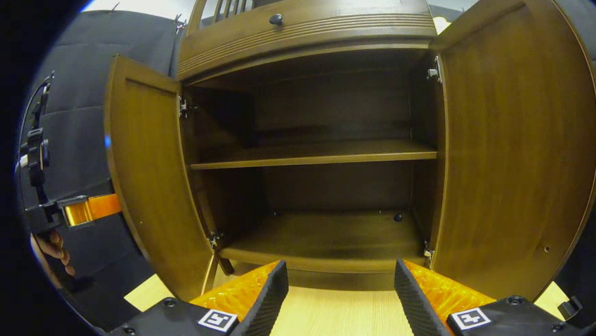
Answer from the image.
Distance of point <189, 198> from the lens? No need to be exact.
18 inches
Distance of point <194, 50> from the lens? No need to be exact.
13 inches
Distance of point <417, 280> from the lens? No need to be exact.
4 inches
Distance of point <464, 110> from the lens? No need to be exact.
9 inches
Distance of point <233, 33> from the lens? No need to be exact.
13 inches
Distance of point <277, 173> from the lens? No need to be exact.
29 inches
